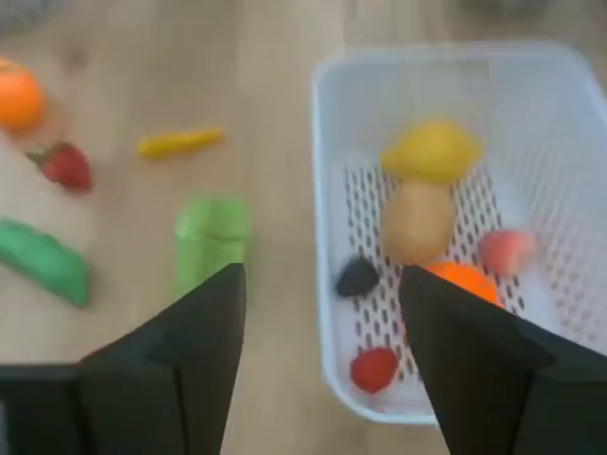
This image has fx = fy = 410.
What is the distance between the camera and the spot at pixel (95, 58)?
36.9 centimeters

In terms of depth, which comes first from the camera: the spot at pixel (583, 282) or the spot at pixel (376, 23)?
the spot at pixel (583, 282)

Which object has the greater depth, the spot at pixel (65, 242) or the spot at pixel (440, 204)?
the spot at pixel (65, 242)

